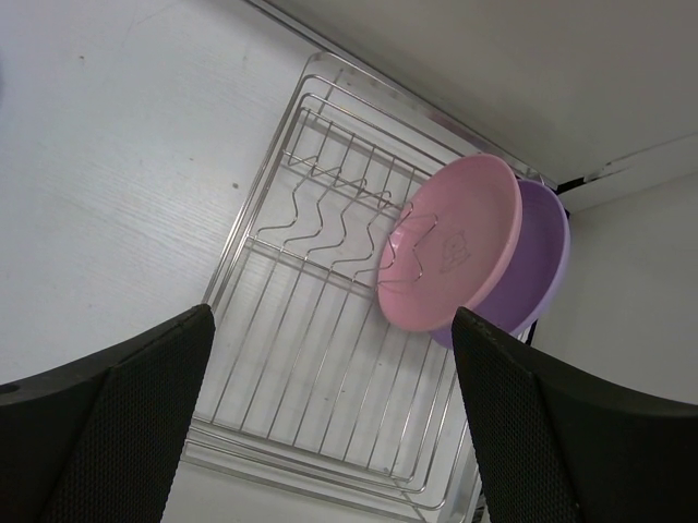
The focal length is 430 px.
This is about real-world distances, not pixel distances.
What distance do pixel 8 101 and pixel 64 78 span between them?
0.057 m

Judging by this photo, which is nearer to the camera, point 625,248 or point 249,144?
point 249,144

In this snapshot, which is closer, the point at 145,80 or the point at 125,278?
the point at 125,278

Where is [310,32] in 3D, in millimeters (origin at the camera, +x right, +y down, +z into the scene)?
(-51, -305, 548)

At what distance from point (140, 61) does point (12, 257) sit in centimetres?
24.8

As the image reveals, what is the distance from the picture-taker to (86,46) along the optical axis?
45.6cm

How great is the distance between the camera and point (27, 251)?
0.415 m

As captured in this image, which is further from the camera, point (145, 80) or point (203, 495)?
point (145, 80)

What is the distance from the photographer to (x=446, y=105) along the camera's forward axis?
1.958 feet

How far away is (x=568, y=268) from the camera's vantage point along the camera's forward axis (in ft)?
2.141

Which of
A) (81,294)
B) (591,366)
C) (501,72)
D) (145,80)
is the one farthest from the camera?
(591,366)

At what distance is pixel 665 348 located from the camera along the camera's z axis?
46.6 centimetres

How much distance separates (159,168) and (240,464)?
333 mm

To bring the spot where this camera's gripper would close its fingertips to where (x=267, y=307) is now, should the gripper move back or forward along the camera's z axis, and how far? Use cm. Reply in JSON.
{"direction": "forward", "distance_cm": 33.5}

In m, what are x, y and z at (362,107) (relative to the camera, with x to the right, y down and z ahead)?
(0.017, -0.210, 0.555)

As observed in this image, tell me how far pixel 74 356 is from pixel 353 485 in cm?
33.0

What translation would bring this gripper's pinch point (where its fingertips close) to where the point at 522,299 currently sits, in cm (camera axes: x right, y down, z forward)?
(16.7, 1.2, 24.4)

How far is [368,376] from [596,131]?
0.420 metres

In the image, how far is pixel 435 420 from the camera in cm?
53.7

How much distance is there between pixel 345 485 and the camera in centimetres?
48.8

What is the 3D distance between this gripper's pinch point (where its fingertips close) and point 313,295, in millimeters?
356

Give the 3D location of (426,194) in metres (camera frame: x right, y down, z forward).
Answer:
(0.091, -0.086, 0.502)

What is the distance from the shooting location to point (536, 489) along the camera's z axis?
0.083 m

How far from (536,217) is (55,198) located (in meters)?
0.485

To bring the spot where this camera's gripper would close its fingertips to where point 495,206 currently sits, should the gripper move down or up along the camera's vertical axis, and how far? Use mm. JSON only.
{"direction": "up", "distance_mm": 75}

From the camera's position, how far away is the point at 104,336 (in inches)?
16.84

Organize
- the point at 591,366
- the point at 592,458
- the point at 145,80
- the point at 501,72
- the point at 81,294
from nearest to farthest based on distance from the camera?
the point at 592,458 → the point at 81,294 → the point at 145,80 → the point at 501,72 → the point at 591,366
